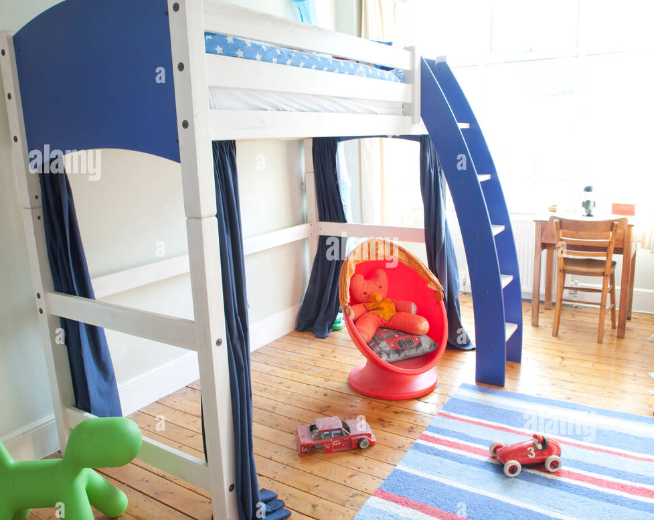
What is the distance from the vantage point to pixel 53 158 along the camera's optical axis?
2.21 metres

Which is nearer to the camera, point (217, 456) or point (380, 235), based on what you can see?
point (217, 456)

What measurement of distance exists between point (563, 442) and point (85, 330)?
209 cm

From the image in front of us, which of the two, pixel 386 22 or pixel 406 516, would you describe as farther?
pixel 386 22

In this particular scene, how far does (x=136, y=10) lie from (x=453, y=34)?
3.51 metres

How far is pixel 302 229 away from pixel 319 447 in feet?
5.94

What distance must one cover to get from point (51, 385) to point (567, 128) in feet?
12.7

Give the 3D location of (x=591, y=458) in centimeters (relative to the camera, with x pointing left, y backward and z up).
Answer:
(-111, -222, -83)

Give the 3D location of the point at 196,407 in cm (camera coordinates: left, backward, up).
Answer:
(67, -288, -77)

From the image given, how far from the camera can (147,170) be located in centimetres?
285

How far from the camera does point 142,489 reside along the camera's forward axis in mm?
2214

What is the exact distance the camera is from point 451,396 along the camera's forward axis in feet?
9.31

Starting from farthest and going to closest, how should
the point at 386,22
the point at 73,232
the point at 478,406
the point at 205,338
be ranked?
the point at 386,22
the point at 478,406
the point at 73,232
the point at 205,338

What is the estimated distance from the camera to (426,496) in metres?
2.04

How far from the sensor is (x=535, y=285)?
390 cm

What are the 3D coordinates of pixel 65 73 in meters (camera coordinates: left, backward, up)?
(0.86, -1.92, 0.62)

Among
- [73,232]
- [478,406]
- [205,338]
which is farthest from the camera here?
[478,406]

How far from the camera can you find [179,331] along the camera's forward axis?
182 cm

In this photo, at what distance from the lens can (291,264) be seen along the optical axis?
3.97m

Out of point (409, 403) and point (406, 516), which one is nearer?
point (406, 516)

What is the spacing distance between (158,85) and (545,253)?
3.32m

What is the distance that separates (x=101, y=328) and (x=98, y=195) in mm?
628

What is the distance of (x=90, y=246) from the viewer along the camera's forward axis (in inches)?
102
